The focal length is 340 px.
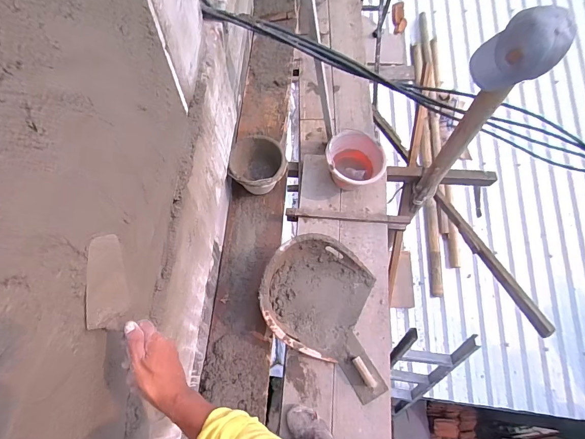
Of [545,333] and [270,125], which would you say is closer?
[545,333]

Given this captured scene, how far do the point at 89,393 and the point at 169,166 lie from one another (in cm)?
48.3

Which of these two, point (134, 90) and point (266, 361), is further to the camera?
point (266, 361)

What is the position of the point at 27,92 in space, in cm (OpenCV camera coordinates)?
(-28.4, -13.5, 35.7)

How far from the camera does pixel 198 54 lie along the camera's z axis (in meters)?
1.03

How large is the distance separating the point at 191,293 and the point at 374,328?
75.5 cm

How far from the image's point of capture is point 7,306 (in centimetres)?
33.7

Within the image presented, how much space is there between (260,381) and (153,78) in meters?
1.08

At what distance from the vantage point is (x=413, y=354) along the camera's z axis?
255.5cm

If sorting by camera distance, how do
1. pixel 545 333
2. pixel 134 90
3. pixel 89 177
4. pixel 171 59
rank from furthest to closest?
1. pixel 545 333
2. pixel 171 59
3. pixel 134 90
4. pixel 89 177

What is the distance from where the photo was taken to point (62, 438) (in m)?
0.43

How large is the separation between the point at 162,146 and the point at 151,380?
48.4 cm

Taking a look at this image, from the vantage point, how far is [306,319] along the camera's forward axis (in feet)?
4.37

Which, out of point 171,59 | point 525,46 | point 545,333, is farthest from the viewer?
point 545,333

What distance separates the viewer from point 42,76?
0.38 m

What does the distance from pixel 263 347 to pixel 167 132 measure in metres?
0.92

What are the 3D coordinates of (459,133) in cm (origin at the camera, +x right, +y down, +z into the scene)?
(64.8, -33.0, 140.9)

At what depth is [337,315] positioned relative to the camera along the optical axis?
53.18 inches

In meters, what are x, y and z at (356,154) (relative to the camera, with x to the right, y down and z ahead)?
(0.273, -0.280, 1.537)

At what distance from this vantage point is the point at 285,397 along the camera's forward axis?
1229mm

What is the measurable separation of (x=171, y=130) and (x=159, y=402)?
0.58m

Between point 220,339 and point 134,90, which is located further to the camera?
point 220,339

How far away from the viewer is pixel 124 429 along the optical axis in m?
0.59
